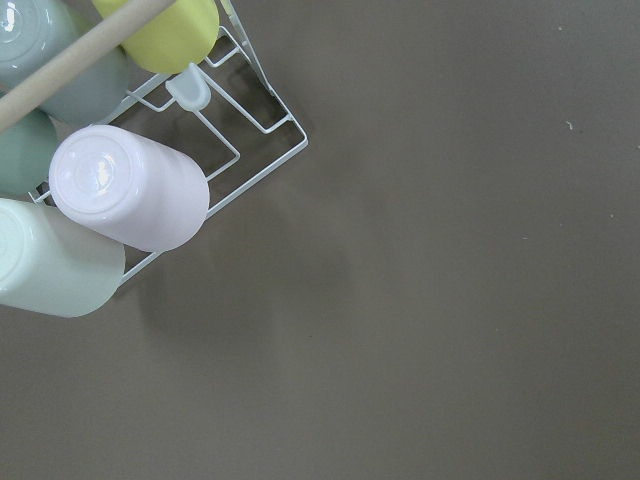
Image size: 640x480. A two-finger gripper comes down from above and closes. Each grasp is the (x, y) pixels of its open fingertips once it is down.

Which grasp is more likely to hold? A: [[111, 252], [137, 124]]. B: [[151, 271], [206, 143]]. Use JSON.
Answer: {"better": "A", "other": "slips"}

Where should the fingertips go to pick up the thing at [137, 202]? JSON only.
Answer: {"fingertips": [[104, 253], [157, 124]]}

